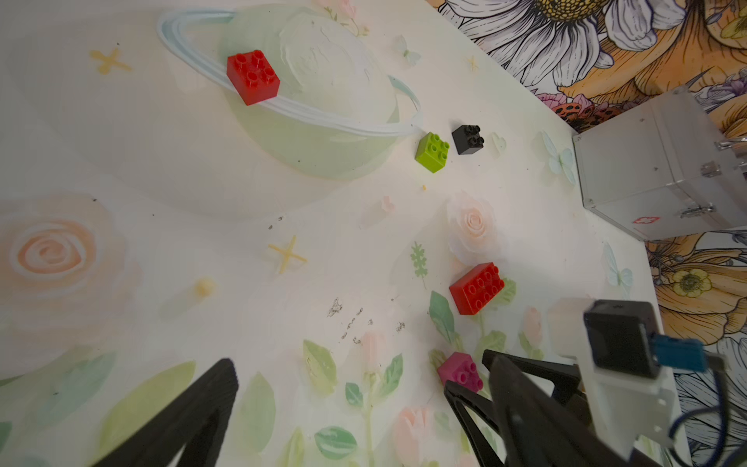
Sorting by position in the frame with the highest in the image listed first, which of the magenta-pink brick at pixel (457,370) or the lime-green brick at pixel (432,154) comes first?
The lime-green brick

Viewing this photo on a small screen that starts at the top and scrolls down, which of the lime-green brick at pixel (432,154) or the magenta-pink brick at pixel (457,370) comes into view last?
The magenta-pink brick

